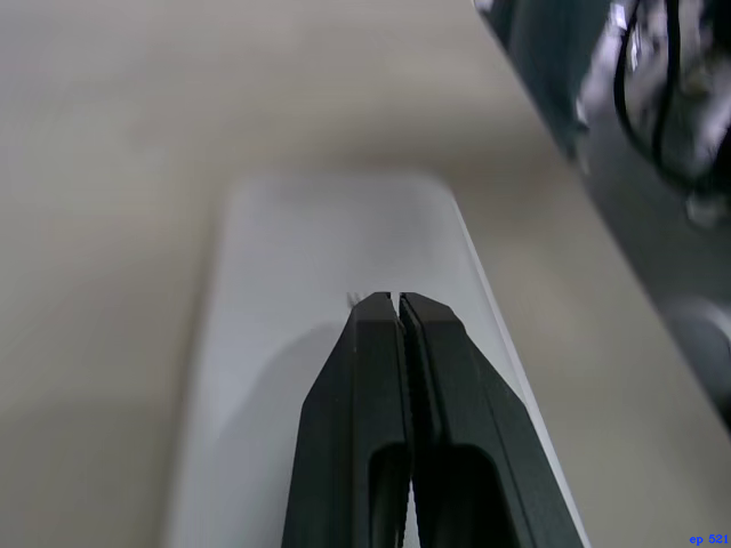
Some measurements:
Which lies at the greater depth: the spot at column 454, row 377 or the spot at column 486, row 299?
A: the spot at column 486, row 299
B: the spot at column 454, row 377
A: the spot at column 486, row 299
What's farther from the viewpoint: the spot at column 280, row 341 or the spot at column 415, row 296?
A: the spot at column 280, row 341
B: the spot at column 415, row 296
A: the spot at column 280, row 341
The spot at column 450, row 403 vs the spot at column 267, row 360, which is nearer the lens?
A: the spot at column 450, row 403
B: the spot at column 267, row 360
A: the spot at column 450, row 403
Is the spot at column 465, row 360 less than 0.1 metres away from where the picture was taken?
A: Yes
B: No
A: Yes
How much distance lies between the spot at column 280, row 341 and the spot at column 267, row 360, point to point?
0.006 metres.
